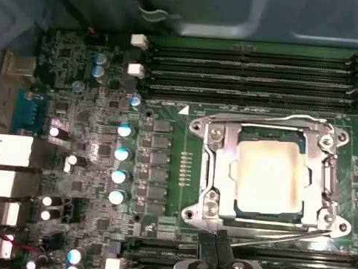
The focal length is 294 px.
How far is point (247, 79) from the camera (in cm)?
19.4
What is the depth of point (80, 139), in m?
0.189
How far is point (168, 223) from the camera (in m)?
0.179
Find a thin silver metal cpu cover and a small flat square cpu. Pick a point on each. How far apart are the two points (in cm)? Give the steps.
Thin silver metal cpu cover: pixel (215, 166), depth ~ 18.0 cm
Small flat square cpu: pixel (267, 177), depth ~ 17.6 cm
Offset across the image ~ 3.1 cm
Depth offset = 18.0 - 17.6 = 0.4 cm
Total distance = sqrt(offset across the image**2 + depth offset**2) = sqrt(3.1**2 + 0.4**2) = 3.1 cm
